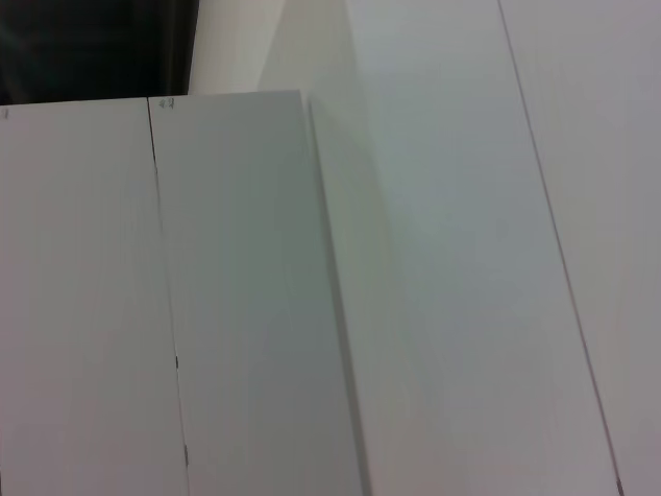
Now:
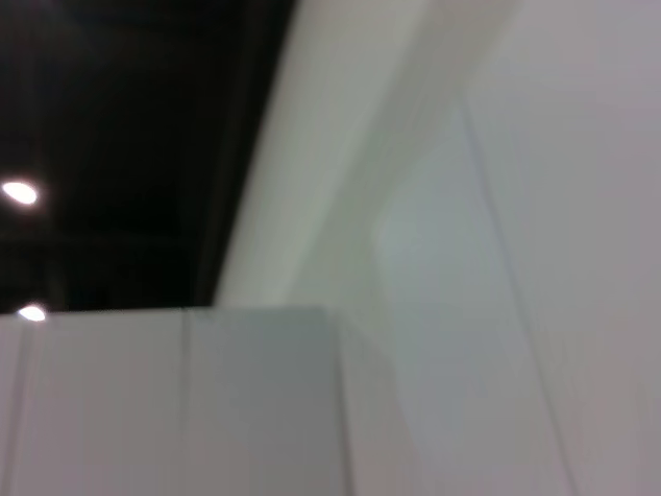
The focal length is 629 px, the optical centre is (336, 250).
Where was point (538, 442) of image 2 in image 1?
[516, 196]
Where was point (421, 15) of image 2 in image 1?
out of view
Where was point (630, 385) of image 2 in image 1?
[624, 120]
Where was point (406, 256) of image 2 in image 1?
[378, 11]
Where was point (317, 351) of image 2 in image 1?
[287, 136]
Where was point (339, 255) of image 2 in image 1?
[305, 25]
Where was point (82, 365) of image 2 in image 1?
[37, 157]
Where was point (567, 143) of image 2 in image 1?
out of view
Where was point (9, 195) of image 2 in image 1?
out of view
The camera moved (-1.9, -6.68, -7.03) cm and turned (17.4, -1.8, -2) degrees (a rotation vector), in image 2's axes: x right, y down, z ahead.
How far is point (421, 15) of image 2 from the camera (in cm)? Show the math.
Same point in image 1: out of view, so can't triangulate
Depth by eye ~ 111.6 cm
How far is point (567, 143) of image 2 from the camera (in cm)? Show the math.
Same point in image 1: out of view, so can't triangulate
Depth by eye ~ 72.9 cm
